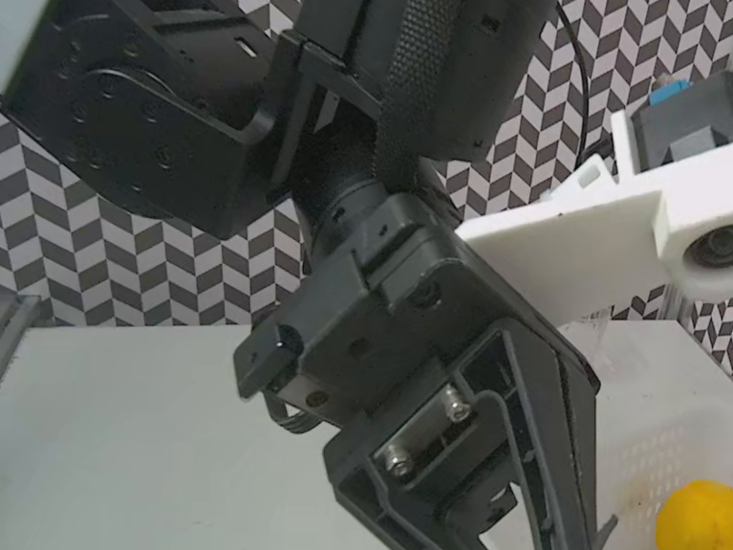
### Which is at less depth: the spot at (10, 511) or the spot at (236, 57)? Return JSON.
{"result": "spot at (236, 57)"}

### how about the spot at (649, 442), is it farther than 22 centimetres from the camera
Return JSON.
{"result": true}

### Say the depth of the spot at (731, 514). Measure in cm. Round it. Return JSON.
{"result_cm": 41}

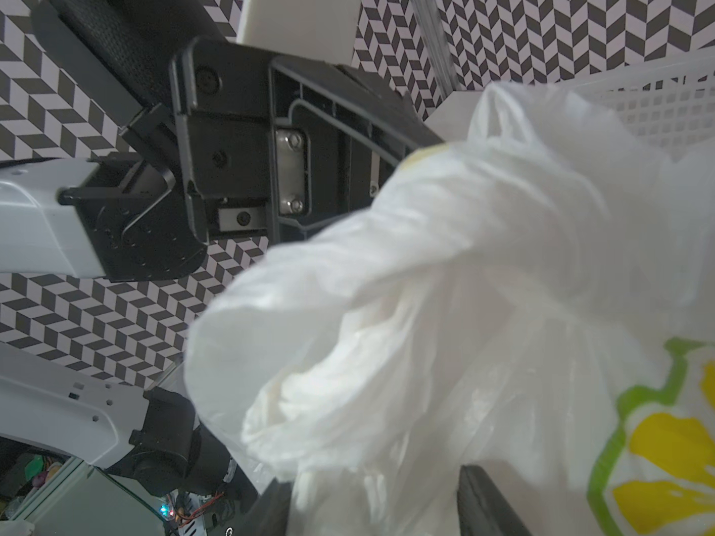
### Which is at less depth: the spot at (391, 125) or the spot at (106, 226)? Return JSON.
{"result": "spot at (391, 125)"}

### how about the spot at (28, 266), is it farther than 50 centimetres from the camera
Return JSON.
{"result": false}

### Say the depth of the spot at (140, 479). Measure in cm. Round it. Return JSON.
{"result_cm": 35}

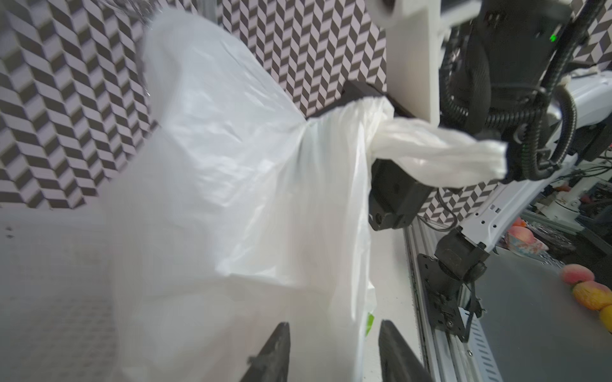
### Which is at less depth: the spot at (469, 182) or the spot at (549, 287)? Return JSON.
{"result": "spot at (469, 182)"}

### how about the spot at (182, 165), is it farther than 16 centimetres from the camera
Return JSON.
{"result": false}

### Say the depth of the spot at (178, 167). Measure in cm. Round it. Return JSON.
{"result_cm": 8}

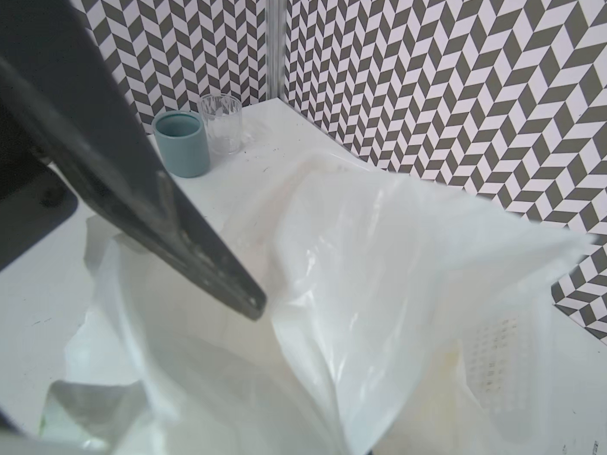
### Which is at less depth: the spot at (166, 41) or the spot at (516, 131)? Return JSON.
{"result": "spot at (516, 131)"}

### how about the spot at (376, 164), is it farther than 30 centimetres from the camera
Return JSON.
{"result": true}

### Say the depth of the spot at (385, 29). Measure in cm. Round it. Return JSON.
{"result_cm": 50}

